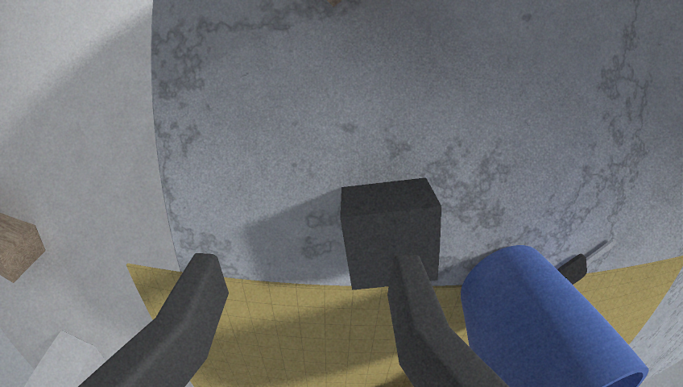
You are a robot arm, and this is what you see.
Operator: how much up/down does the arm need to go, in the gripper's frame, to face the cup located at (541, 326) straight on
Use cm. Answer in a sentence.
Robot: The gripper's vertical error to the cup located at (541, 326), expressed in its own frame, is 2.5cm down.
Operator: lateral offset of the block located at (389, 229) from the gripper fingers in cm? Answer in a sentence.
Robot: With respect to the gripper tips, the lateral displacement of the block located at (389, 229) is 3.0cm to the right.
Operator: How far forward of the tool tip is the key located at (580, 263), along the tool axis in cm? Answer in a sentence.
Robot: Projected onto the approach axis, the distance from the fingertips to the key located at (580, 263) comes to 4.2cm.
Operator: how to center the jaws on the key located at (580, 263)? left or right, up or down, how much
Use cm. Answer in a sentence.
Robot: Depth aside, aligning with the key located at (580, 263) needs a move of 16.4cm to the right and 4.6cm down.
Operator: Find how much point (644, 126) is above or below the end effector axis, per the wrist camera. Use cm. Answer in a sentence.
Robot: In the end effector's frame, point (644, 126)'s up/down displacement from the approach line is 4.6cm up.
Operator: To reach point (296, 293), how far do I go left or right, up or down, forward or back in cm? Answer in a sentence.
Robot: The TCP reaches point (296, 293) after a tool-frame translation of 1.3cm to the left, 6.2cm down and 5.1cm forward.
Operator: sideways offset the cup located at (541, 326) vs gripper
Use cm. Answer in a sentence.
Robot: For the fingers to line up with the cup located at (541, 326), the hand should shift 8.9cm to the right.
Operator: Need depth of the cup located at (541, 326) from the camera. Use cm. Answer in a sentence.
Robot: Looking through the camera, the cup located at (541, 326) is about 9.3cm away.
